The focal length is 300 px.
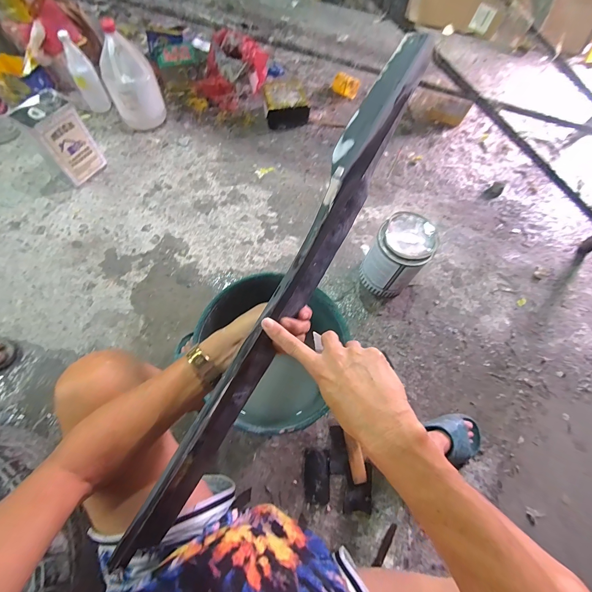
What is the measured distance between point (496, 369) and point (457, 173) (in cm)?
77.5

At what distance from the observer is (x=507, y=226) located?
1.150 m

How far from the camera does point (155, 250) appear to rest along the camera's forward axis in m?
1.007

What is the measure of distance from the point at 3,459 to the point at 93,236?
680mm

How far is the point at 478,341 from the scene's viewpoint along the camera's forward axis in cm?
96.0

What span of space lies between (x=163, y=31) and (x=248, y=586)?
1.759 metres

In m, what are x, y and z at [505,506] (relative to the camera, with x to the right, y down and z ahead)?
(0.547, 0.549, 0.792)

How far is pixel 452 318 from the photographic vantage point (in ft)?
3.227

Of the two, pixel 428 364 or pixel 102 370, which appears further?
pixel 428 364

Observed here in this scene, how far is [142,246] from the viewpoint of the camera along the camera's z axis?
1.012 m

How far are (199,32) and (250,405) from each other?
1.730m

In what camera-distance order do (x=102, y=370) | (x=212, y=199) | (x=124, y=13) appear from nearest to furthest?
(x=102, y=370) → (x=212, y=199) → (x=124, y=13)

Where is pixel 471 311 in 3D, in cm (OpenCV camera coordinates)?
(57.4, 5.1, 99.2)

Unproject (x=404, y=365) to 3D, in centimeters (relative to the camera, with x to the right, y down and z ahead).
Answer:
(32.3, 20.7, 90.4)

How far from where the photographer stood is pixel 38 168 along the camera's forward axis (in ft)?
3.604

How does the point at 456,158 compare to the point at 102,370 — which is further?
the point at 456,158

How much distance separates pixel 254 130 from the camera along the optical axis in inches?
49.28

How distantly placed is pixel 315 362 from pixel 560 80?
5.932ft

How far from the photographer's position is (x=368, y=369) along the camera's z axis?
0.296 m

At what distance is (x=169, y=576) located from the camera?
0.989ft

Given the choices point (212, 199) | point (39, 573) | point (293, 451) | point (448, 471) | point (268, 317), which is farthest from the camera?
point (212, 199)

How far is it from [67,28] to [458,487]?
1.757m

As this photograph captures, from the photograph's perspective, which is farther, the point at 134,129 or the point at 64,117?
the point at 134,129
